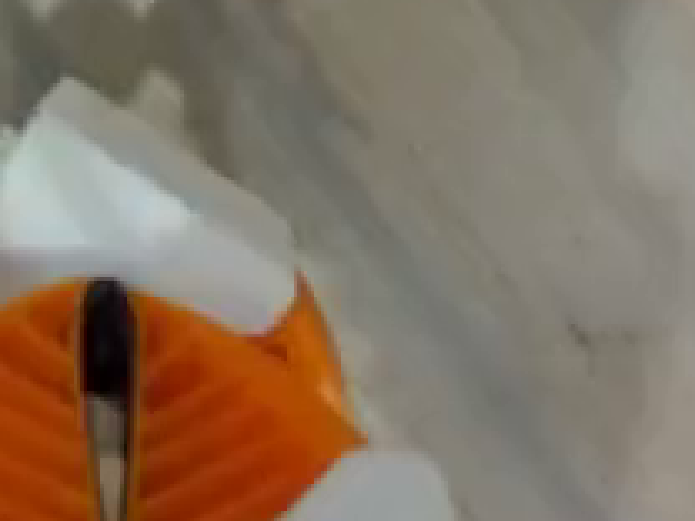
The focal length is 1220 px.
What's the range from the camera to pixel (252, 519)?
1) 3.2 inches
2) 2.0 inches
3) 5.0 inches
3
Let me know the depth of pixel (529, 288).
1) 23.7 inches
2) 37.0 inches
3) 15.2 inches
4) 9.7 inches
3
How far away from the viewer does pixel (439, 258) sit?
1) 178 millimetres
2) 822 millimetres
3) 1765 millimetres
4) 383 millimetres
4
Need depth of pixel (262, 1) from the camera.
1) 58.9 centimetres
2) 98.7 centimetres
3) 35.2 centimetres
3
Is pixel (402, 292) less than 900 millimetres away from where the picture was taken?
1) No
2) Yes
2
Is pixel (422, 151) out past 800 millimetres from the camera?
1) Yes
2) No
2
